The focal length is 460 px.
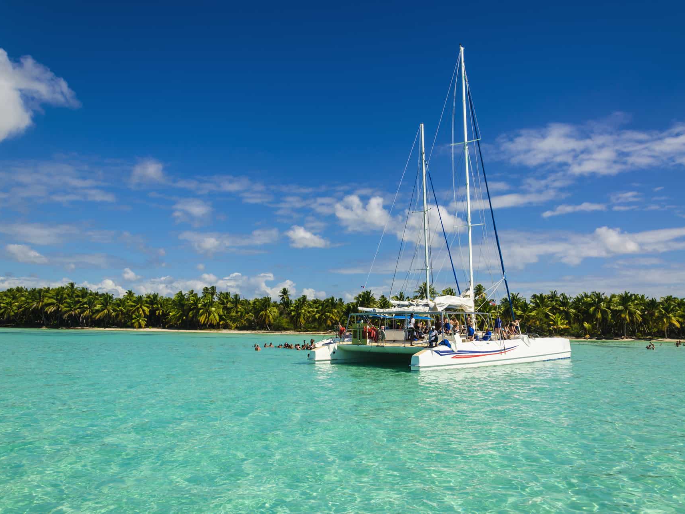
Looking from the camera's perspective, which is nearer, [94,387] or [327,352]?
[94,387]

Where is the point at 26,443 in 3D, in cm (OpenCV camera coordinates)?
(-727, 432, 1090)

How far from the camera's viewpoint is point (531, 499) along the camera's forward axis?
7.55 m

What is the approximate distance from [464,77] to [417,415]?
80.0 ft

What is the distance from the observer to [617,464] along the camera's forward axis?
30.2ft

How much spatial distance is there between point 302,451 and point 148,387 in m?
12.0

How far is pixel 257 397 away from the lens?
1723 centimetres

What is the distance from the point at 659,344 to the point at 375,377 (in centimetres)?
5495

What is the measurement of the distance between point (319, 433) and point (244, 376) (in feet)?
42.3

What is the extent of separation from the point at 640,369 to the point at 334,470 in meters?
26.9

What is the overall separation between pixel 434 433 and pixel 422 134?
88.8 feet

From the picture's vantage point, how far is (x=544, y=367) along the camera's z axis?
27.8 meters

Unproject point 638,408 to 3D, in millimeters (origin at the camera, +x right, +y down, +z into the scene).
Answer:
(9877, 5062, 15081)

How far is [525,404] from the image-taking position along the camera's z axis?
1544cm

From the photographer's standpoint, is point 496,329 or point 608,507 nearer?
point 608,507

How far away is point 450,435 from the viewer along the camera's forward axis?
1145 cm

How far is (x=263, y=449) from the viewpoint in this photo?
1036 centimetres

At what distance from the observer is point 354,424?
12.7 meters

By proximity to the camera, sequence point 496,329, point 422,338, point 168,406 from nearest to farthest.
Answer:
point 168,406
point 422,338
point 496,329

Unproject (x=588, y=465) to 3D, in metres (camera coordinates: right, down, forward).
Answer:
(4.97, 4.22, 9.19)

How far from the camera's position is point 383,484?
27.1 feet

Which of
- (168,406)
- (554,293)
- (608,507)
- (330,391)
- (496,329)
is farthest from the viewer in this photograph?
(554,293)
